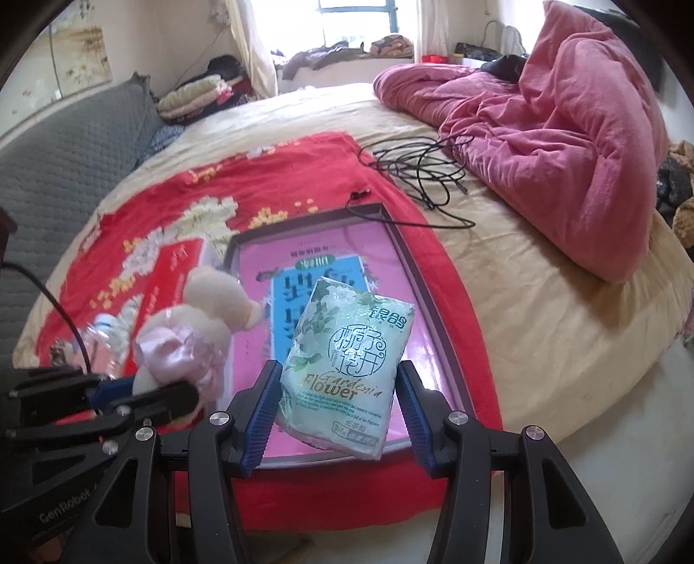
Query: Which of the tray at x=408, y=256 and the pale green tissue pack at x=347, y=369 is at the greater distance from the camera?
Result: the tray
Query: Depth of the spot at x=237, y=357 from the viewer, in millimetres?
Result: 272 millimetres
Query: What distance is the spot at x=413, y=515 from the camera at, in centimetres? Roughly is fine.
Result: 18 centimetres
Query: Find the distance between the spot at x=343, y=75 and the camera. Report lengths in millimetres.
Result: 2078 millimetres
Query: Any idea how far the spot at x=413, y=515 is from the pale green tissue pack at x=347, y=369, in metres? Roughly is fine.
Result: 0.20 metres
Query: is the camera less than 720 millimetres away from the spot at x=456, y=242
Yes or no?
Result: yes
